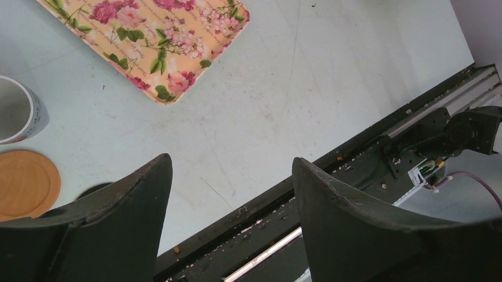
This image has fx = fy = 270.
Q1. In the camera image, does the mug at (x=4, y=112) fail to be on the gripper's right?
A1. yes

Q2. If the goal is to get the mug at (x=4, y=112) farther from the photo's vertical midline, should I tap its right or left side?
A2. right

